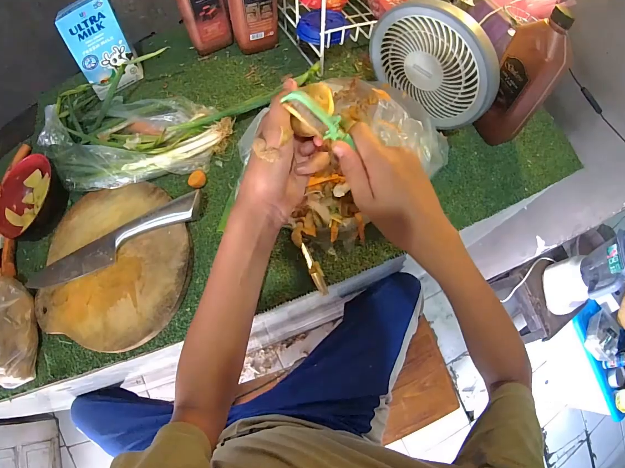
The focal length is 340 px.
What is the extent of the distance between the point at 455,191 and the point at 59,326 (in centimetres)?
58.9

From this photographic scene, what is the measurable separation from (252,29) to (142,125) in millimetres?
237

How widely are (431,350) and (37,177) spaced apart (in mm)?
1182

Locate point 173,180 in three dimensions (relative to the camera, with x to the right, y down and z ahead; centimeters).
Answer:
(-19.7, -7.8, 45.4)

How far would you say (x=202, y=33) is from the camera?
1.602 ft

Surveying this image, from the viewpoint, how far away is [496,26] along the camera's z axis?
0.435 meters

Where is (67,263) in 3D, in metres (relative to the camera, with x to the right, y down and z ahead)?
(-0.343, 0.039, 0.388)

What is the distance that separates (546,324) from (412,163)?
1017mm

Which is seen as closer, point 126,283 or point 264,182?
point 264,182

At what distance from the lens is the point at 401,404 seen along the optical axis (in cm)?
100.9

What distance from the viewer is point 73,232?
399 mm

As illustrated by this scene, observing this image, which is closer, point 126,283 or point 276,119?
point 276,119

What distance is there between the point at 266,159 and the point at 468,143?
36.0 cm

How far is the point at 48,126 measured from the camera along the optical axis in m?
0.390

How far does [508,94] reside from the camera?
0.392 meters

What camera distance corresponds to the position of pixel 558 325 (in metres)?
0.925

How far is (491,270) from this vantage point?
106.4 centimetres

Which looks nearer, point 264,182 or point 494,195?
point 264,182

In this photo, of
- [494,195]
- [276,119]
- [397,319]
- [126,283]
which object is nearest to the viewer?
[276,119]

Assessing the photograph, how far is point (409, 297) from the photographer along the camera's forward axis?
0.655m

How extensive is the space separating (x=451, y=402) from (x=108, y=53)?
4.409 ft

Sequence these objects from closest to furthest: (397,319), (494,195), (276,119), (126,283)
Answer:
(276,119) → (126,283) → (494,195) → (397,319)

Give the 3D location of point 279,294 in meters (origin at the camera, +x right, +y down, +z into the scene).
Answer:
(-0.039, 0.072, 0.401)
